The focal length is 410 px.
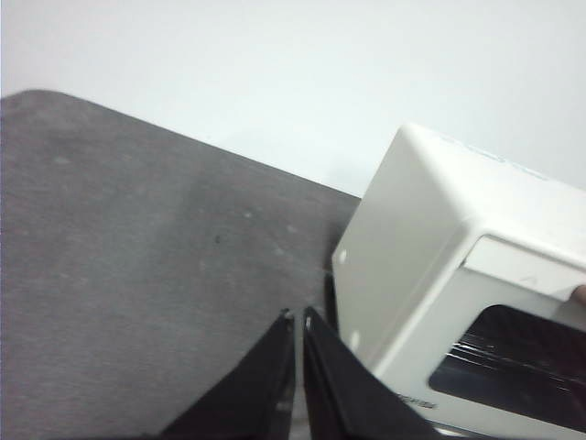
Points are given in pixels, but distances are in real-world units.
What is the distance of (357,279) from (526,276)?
0.508 ft

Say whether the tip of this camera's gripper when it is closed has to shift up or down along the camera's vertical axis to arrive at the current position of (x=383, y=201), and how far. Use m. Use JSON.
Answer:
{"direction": "up", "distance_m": 0.047}

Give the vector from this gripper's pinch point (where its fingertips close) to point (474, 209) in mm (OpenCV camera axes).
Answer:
(103, -36, 125)

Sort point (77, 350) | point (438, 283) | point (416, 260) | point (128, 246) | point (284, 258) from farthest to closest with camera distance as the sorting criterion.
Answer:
point (284, 258) > point (128, 246) > point (77, 350) > point (416, 260) > point (438, 283)

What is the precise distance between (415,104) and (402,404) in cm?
67.3

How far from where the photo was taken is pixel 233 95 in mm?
679

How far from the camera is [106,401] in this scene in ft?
0.927

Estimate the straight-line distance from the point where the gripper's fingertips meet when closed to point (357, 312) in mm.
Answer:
243

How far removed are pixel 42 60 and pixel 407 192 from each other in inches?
24.66

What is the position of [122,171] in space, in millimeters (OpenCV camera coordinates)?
(-229, -63, 539)

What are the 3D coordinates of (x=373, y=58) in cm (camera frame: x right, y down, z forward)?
(11.4, -25.2, 64.9)

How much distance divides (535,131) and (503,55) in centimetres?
14.8

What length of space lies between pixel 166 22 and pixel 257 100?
174mm

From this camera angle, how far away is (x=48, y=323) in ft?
1.036

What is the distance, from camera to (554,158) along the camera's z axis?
28.82 inches

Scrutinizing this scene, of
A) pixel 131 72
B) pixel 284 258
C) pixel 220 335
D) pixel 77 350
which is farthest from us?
pixel 131 72

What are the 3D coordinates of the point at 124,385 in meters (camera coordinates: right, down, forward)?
(-0.125, 0.117, 0.297)

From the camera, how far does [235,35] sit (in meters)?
0.633

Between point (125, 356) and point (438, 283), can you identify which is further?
point (125, 356)

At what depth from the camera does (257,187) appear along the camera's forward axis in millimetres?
649

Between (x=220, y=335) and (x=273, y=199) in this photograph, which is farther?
(x=273, y=199)

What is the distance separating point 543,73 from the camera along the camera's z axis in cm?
66.0

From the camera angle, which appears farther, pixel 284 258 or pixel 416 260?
pixel 284 258

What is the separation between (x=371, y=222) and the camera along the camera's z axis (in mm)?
393

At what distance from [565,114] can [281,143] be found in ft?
1.557

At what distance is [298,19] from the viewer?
622 millimetres

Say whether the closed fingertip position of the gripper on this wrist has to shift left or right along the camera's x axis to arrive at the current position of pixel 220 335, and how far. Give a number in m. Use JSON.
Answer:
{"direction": "left", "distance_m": 0.071}
